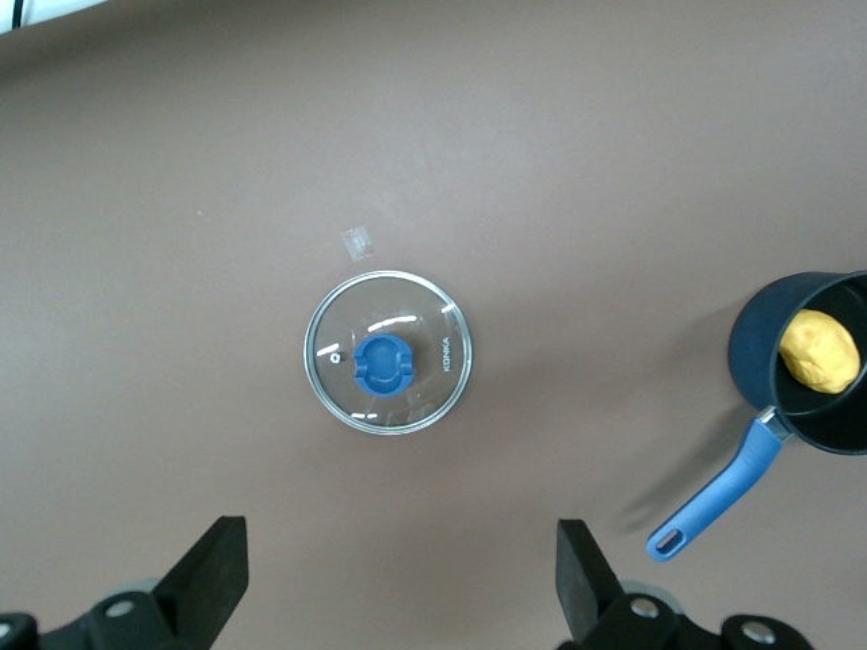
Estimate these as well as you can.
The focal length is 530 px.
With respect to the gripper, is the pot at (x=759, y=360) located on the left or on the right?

Right

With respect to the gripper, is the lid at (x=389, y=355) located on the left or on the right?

Left

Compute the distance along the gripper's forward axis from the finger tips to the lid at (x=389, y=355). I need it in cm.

33 cm

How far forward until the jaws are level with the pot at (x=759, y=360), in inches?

13 in

